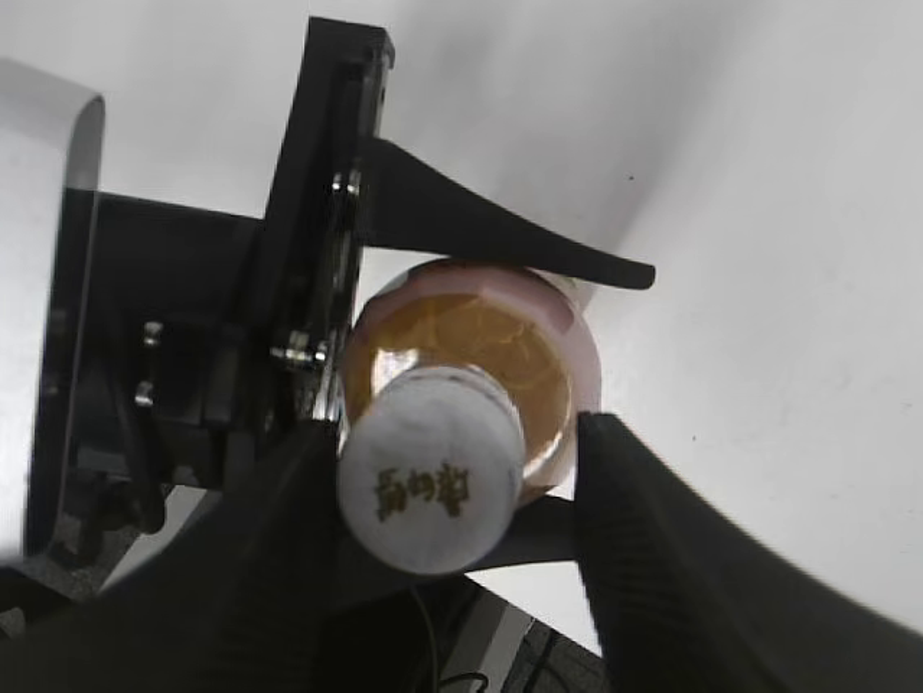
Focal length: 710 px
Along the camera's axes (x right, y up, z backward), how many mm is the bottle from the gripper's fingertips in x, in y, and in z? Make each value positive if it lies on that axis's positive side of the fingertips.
(-3, 0, 13)
